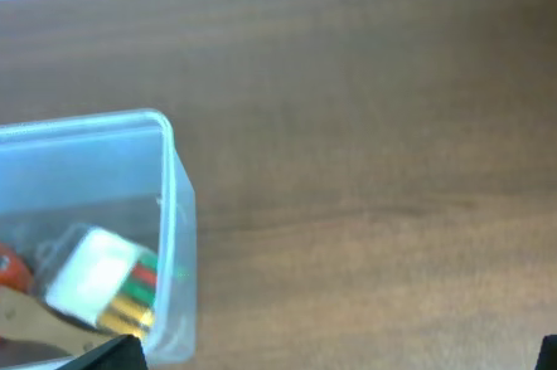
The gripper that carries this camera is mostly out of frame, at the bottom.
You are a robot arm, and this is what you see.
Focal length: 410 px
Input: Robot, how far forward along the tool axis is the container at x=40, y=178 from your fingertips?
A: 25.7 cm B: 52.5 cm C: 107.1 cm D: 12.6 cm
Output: A
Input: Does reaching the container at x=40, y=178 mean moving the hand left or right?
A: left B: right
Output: A
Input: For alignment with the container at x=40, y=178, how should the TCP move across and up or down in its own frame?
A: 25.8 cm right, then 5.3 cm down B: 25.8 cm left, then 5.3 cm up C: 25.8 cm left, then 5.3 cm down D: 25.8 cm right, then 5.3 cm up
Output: C
